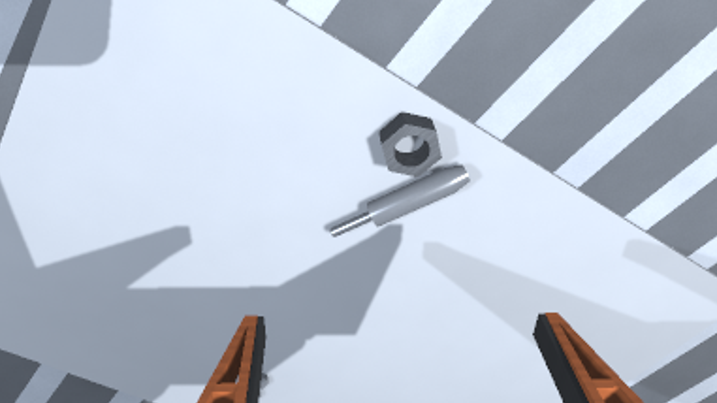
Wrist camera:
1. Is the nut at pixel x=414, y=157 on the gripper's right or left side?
right
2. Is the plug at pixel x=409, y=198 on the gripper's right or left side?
right
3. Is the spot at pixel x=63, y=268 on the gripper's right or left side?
left
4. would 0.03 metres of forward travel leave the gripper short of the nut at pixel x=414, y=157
yes
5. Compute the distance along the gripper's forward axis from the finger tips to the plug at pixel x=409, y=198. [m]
0.062 metres
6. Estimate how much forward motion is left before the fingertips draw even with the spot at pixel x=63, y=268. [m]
0.072 metres
